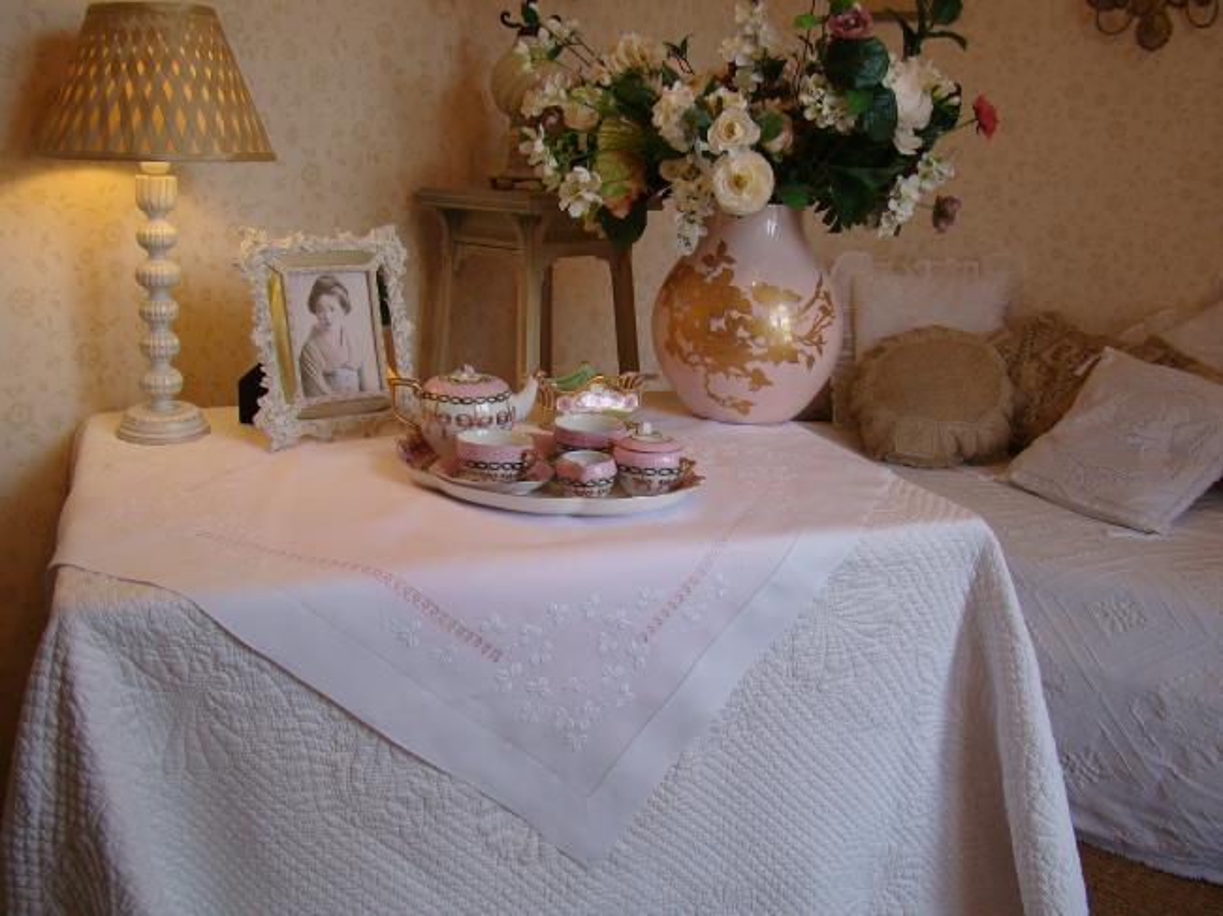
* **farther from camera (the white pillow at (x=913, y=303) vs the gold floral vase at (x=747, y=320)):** white pillow
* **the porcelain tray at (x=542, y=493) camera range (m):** 2.04
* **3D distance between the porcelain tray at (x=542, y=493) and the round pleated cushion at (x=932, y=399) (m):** 1.13
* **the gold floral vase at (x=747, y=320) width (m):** 0.26
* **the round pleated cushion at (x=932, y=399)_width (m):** 0.28
